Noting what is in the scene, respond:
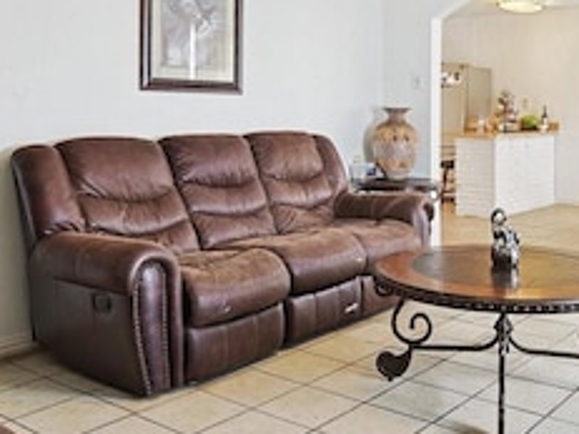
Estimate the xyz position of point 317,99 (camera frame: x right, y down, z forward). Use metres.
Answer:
(0.20, -0.84, 5.13)

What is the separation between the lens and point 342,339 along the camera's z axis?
12.5 ft

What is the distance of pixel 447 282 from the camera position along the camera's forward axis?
2774 millimetres

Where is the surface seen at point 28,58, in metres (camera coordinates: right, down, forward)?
(-1.22, -0.76, 3.53)

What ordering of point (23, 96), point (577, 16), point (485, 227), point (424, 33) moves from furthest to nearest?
point (577, 16), point (485, 227), point (424, 33), point (23, 96)

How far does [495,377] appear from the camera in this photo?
325 cm

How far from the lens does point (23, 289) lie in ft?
12.1

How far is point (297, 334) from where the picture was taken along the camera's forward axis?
363cm

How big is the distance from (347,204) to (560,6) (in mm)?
5223

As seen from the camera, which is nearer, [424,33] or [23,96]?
[23,96]

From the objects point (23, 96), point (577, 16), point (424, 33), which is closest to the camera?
point (23, 96)

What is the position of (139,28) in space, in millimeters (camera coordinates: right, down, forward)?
(-807, -1029, 3952)

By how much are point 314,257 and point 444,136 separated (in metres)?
5.77

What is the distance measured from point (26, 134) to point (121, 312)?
1112mm

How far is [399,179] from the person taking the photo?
17.1 feet

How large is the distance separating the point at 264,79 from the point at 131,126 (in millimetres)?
1052

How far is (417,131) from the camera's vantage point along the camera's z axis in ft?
18.0

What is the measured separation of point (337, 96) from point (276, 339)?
2296 mm

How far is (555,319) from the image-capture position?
4.03m

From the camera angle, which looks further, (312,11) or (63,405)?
(312,11)

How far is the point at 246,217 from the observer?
4171mm

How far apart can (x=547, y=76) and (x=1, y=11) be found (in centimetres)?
694

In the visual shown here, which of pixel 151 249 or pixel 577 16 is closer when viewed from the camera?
pixel 151 249
